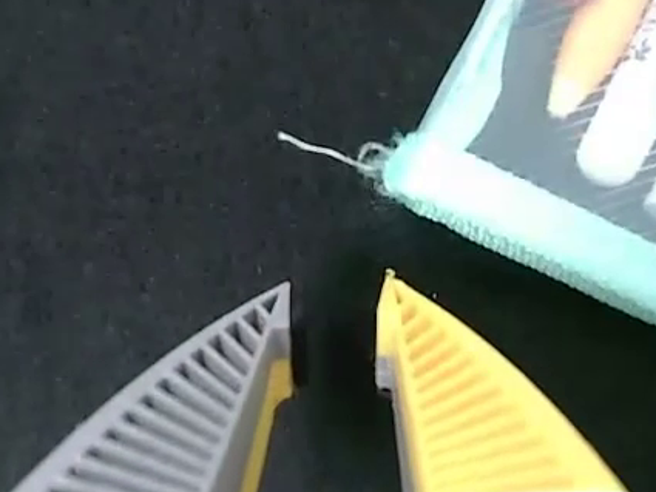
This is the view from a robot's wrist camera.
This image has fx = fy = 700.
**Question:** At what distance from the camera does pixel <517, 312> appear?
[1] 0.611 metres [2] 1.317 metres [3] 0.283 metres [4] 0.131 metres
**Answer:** [4]

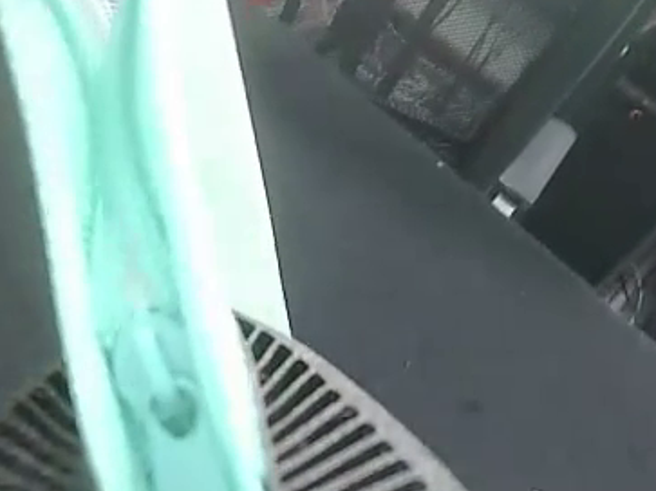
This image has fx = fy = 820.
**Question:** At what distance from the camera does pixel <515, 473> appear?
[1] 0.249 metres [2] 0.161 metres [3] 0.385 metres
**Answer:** [3]

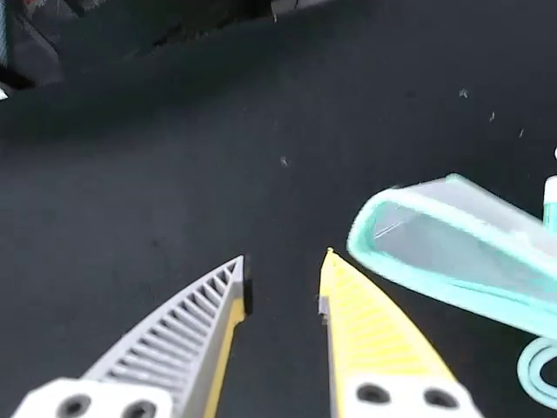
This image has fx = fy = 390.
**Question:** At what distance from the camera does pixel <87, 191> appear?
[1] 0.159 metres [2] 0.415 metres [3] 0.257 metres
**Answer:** [2]

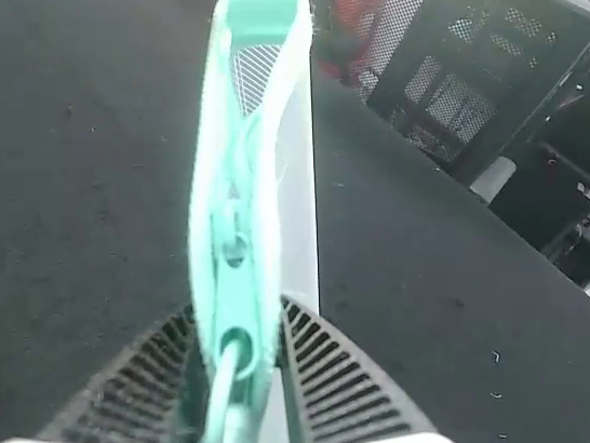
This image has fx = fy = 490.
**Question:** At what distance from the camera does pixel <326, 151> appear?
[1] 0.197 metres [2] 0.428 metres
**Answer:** [2]

